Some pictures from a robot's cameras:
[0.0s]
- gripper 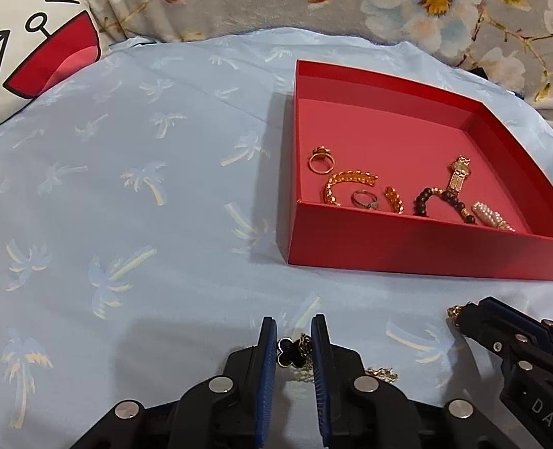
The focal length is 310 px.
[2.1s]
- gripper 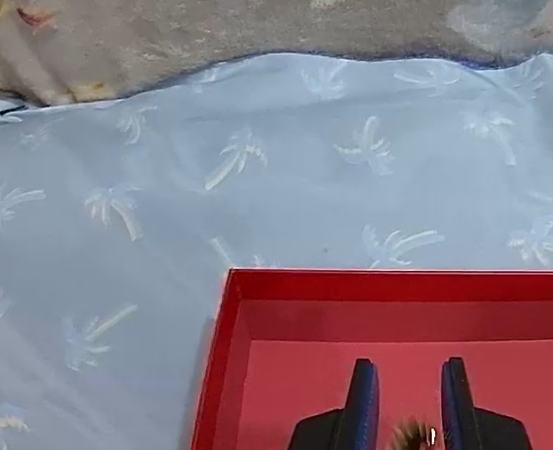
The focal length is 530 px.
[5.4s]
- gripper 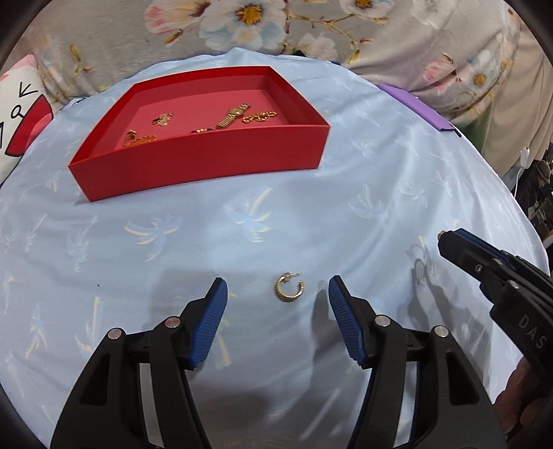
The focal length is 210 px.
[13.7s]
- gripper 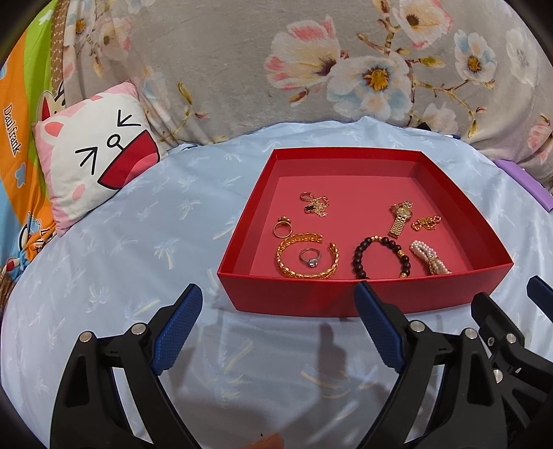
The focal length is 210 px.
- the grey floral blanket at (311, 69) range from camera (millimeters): 386
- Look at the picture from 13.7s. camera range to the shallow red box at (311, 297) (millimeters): 131
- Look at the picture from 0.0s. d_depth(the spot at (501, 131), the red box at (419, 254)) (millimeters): 110
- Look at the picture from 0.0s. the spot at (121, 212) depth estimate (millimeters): 198
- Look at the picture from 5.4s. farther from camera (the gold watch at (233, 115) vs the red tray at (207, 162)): gold watch
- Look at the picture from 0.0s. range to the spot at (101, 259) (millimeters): 170
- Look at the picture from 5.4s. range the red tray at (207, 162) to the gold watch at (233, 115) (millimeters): 122
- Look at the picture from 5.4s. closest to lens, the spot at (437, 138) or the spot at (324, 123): spot at (324, 123)
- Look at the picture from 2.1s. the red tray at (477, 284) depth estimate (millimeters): 216
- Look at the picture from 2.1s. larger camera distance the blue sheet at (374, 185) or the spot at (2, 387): blue sheet at (374, 185)
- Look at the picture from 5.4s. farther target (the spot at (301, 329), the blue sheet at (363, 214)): blue sheet at (363, 214)
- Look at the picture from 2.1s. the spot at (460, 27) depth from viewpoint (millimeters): 376
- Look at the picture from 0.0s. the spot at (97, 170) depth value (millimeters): 228
